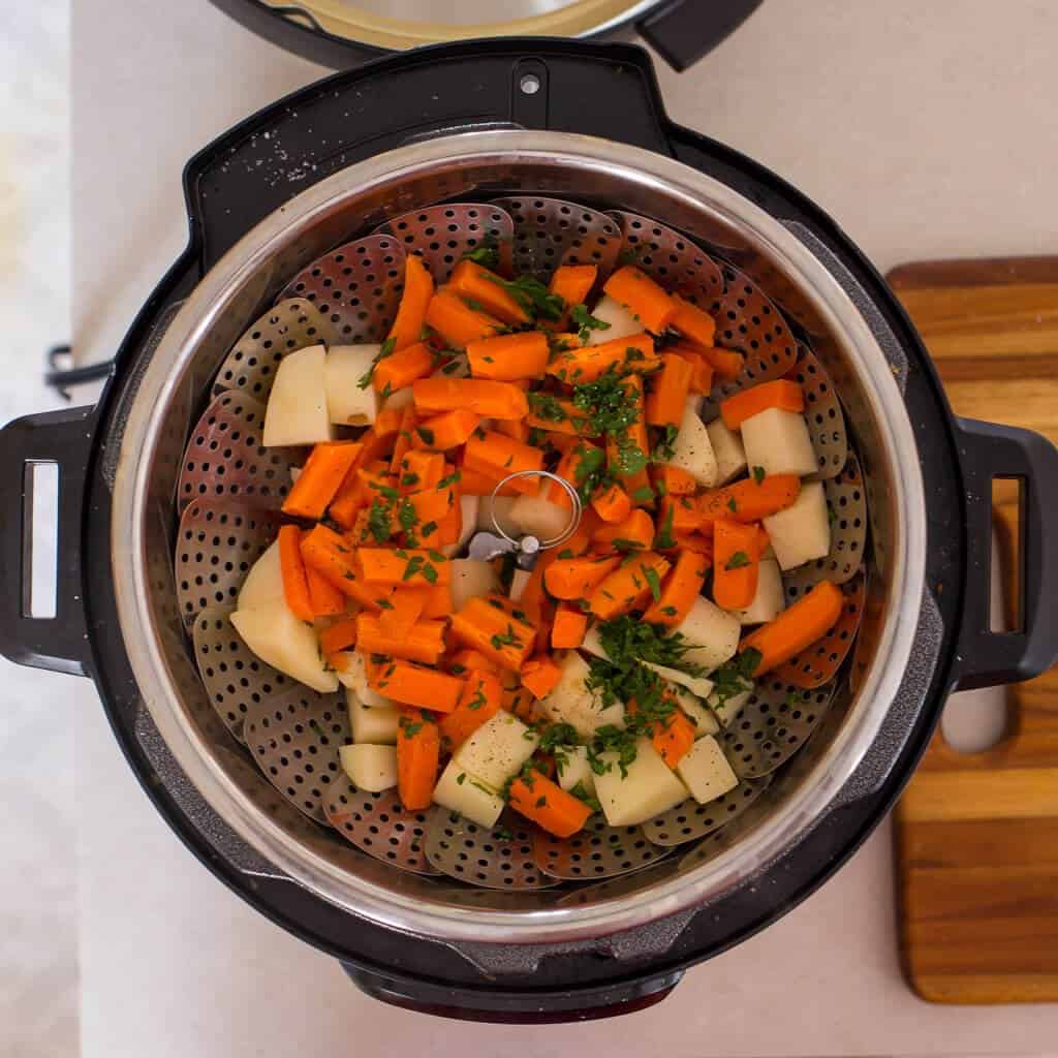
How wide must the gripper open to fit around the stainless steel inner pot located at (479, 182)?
approximately 23.6 cm
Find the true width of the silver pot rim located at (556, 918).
approximately 23.5 cm
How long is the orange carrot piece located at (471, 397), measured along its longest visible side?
approximately 3.6 cm
